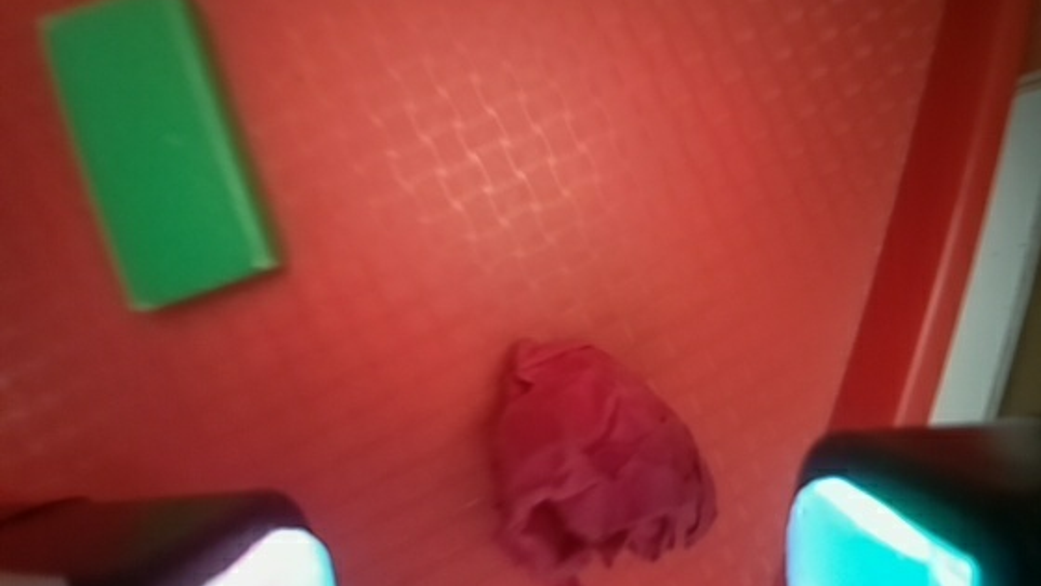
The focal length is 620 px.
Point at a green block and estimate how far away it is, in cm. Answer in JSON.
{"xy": [155, 134], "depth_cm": 11.3}
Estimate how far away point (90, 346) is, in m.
0.119
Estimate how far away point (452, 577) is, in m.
0.141
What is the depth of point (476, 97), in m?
0.141
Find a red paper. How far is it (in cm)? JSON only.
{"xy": [601, 471], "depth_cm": 10.7}
